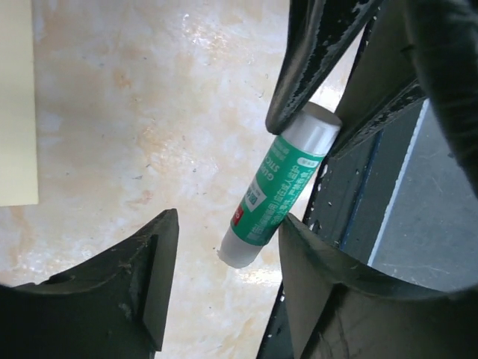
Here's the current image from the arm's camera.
<question>Report the longest visible dimension of the glue stick. Use cm. Answer in JSON.</question>
<answer>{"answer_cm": 7.4}</answer>
<question>Quick one: is the glue stick under 0.7 cm wide? Answer in JSON.</question>
<answer>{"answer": false}</answer>
<question>For the glue stick and the white cap at (239, 252), which is farther from the camera? Answer in JSON.</question>
<answer>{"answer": "white cap"}</answer>
